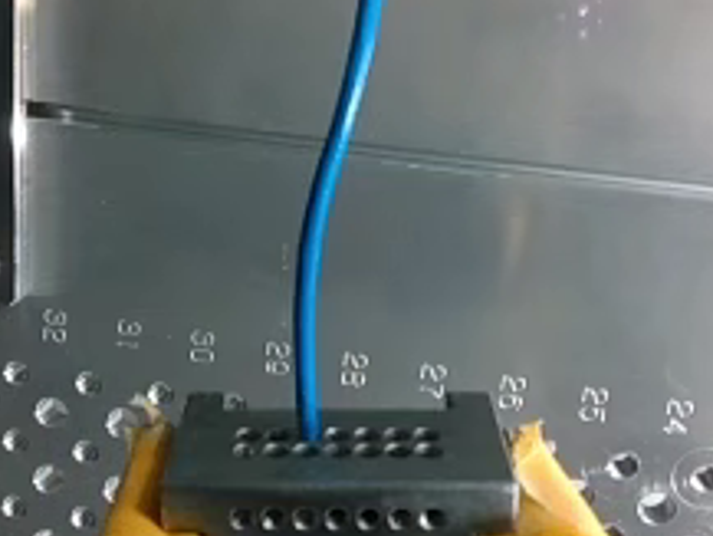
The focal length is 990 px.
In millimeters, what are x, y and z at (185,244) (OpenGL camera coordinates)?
(-43, 6, -248)

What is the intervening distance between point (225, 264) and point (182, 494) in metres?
0.14

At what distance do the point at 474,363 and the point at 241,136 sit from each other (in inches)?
3.15

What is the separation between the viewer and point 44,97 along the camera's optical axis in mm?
244

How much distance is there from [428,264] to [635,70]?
0.209 feet

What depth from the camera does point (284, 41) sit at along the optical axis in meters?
0.23

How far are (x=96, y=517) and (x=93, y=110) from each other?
11.1 centimetres

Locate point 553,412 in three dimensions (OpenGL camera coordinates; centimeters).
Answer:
(4.9, -3.6, -24.7)

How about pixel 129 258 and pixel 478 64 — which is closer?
pixel 478 64

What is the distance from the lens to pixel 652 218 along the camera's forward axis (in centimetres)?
23.4

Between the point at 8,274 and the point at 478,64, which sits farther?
the point at 8,274

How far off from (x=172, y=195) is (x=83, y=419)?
6.7cm

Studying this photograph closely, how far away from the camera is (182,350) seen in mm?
255

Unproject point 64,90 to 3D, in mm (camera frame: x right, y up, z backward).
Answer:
(-72, 43, -243)

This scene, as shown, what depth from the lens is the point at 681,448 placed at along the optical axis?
246 millimetres

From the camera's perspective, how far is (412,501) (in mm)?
111

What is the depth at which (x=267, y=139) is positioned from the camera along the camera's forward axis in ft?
0.79

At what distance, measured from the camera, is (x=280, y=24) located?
233mm

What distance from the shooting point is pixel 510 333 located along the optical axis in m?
0.24

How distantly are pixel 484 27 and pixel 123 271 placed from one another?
0.11 meters
